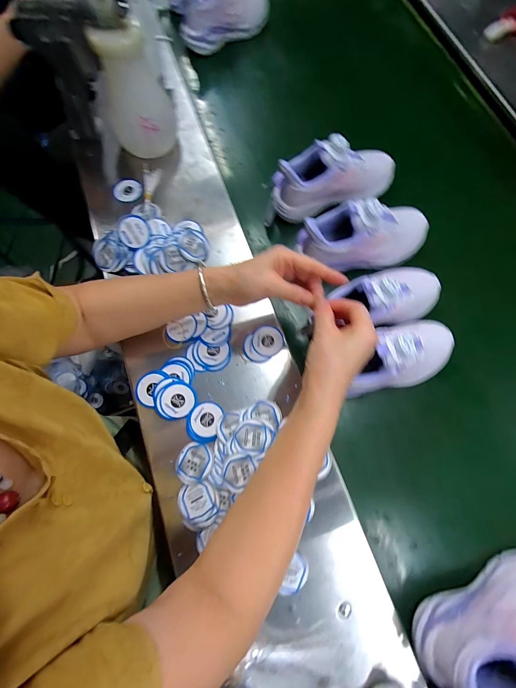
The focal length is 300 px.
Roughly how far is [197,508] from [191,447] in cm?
7.4

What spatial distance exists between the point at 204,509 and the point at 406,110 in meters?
1.174

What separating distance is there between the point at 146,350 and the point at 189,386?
3.94 inches

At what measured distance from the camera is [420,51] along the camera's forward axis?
747 mm

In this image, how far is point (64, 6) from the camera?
360 mm

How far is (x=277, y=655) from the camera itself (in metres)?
0.329

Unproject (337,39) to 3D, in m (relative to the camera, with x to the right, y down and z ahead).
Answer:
(0.177, -0.673, 0.657)

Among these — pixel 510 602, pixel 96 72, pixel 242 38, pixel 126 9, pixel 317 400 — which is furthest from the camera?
pixel 242 38

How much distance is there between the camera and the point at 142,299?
363 mm

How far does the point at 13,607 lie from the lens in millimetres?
175

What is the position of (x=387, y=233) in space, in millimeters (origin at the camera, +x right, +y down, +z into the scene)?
(192, -165, 441)

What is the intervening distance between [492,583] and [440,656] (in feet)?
0.337

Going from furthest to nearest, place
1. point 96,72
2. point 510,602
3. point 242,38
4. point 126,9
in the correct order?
point 242,38 → point 96,72 → point 126,9 → point 510,602

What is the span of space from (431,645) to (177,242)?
601 millimetres

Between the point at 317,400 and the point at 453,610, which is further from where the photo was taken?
the point at 453,610

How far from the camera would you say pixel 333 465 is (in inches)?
15.75

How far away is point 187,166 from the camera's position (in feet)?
1.740

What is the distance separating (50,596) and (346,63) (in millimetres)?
1069

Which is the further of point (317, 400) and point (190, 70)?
point (190, 70)

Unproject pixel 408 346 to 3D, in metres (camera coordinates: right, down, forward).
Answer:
(0.185, 0.003, 0.365)

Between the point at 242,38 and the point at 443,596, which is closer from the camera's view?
the point at 443,596

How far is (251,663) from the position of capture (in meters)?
0.321

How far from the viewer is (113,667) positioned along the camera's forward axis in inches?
6.89
